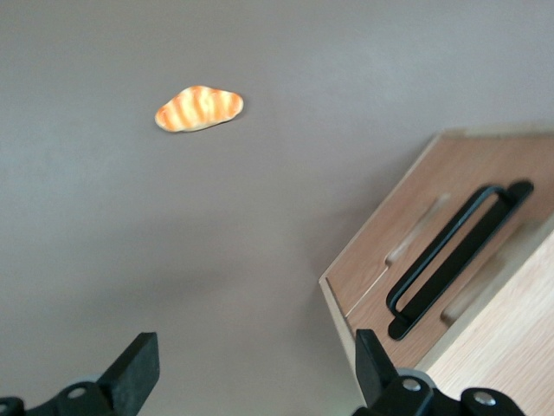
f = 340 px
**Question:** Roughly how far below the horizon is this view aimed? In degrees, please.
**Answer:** 79

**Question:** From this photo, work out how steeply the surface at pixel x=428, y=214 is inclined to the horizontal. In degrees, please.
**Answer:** 89

